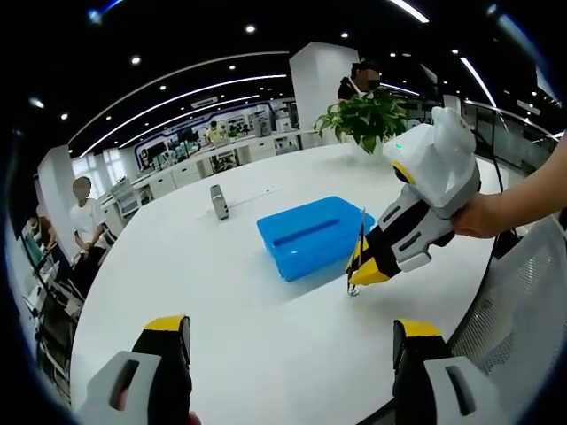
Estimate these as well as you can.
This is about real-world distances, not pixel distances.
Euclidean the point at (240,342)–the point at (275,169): 29.4 in
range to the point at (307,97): 101.8 in
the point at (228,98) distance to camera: 152.8 in
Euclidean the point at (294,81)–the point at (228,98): 92.5 in
